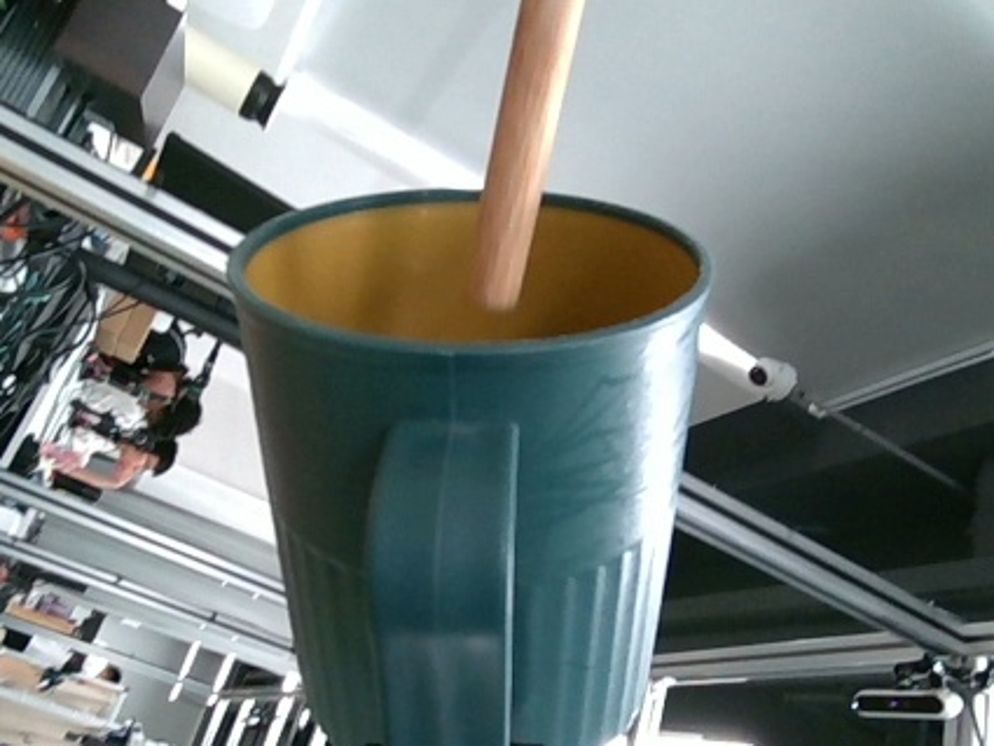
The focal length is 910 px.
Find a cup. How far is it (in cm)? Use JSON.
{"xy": [473, 464], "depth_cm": 10.8}
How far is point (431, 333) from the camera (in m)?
0.178
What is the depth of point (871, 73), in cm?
266.2
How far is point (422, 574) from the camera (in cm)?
10.1
